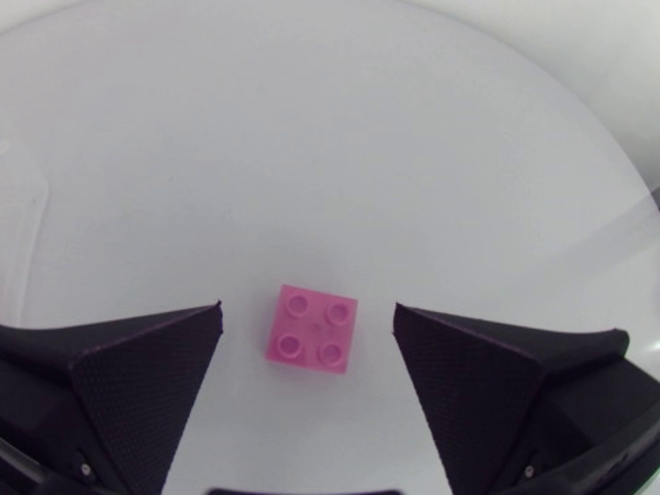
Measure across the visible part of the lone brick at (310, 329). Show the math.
Real size ~ 3.2 cm
Edges: (273, 322), (351, 338)
Size in pixels = sqrt((351 - 273)**2 + (338 - 322)**2) = 80 px
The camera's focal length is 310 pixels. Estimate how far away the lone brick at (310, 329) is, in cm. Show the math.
Depth = focal length * real size / size in pixels = 310 * 3.2 / 80 = 12.4 cm
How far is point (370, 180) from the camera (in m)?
0.168
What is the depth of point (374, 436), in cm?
11.5
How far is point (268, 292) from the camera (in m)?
0.138
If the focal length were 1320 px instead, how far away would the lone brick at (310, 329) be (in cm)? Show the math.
Depth = focal length * real size / size in pixels = 1320 * 3.2 / 80 = 52.8 cm
